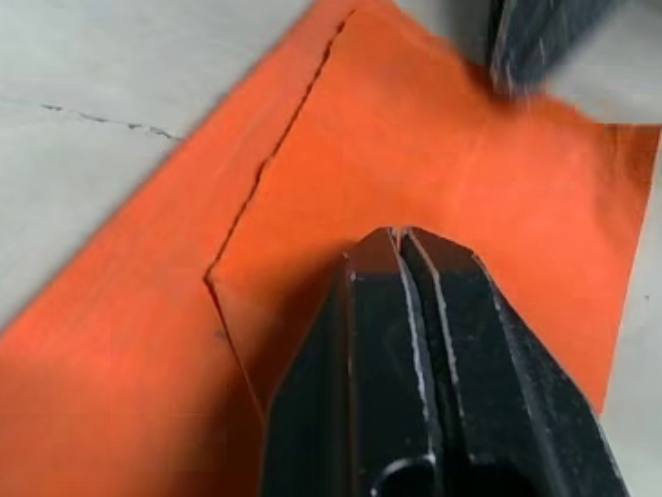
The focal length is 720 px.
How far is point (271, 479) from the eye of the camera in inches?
2.46

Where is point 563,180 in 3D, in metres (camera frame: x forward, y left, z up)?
(0.124, -0.041, 0.012)

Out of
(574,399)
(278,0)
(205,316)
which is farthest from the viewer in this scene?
(278,0)

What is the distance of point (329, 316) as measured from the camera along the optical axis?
80mm

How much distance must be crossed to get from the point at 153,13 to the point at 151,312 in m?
0.06

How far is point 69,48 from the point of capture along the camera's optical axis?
0.11 metres

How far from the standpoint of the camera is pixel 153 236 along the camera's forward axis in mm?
90

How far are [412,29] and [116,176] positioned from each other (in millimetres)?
63

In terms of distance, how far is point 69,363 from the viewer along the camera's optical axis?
0.262ft

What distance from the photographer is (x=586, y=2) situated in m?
0.13

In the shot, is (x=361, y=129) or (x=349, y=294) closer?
(x=349, y=294)

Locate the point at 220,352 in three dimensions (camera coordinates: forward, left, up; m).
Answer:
(0.087, 0.013, -0.012)

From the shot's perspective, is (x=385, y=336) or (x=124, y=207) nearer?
(x=385, y=336)

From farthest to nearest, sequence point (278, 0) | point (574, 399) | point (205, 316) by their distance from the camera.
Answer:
point (278, 0) → point (205, 316) → point (574, 399)

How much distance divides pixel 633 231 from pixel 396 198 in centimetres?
4.5

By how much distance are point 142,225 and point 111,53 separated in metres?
0.03

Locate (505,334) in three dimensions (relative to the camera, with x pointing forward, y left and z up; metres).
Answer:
(0.069, -0.017, -0.008)

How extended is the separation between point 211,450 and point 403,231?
0.04 meters

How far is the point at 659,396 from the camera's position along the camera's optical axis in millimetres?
104

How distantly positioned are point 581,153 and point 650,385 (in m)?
0.04

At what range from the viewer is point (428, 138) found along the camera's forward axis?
0.11m

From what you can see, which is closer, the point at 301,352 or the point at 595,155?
the point at 301,352

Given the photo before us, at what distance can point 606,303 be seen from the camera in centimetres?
11.2
